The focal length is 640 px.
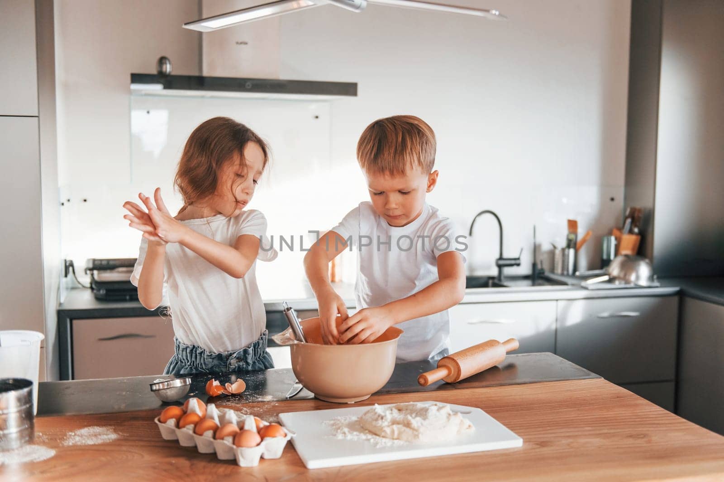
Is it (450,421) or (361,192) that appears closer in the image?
(450,421)

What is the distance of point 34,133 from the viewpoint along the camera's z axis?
2121mm

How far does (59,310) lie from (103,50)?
3.53ft

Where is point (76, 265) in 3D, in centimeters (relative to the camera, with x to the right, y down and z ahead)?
(-119, 10, 265)

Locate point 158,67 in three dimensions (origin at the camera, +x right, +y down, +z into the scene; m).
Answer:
(-0.82, -0.70, 2.57)

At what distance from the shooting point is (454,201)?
2996 millimetres

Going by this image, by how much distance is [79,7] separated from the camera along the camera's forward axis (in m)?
2.56

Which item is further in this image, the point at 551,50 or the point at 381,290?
the point at 551,50

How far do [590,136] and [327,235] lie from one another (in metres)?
2.09

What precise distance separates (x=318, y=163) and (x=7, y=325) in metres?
1.35

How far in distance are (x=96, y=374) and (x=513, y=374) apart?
5.23 ft

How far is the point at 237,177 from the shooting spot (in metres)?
1.46

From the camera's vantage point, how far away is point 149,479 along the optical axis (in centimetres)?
84

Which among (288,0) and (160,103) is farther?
(160,103)

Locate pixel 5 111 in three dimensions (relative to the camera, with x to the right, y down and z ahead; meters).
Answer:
(-1.17, -0.42, 2.09)

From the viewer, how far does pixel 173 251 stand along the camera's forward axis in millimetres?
1459

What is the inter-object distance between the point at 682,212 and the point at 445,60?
136 cm

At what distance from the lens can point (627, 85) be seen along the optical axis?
10.4ft

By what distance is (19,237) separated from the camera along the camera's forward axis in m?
2.13

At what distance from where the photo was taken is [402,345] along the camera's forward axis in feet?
5.32

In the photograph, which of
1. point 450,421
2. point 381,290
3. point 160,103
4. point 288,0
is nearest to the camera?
point 450,421

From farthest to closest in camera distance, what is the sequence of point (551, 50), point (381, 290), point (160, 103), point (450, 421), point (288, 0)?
point (551, 50) > point (160, 103) > point (381, 290) > point (288, 0) > point (450, 421)

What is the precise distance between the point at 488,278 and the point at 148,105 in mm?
1686
